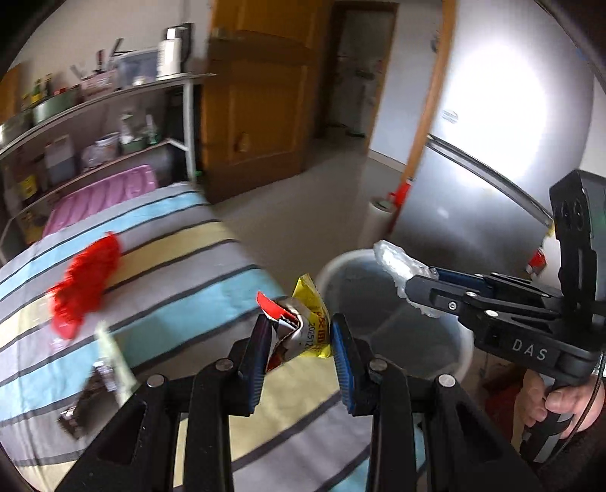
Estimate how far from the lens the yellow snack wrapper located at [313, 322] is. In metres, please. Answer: about 0.107 metres
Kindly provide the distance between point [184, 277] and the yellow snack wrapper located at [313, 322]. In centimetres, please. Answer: about 16.9 centimetres
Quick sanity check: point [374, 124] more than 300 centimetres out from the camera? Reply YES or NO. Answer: NO
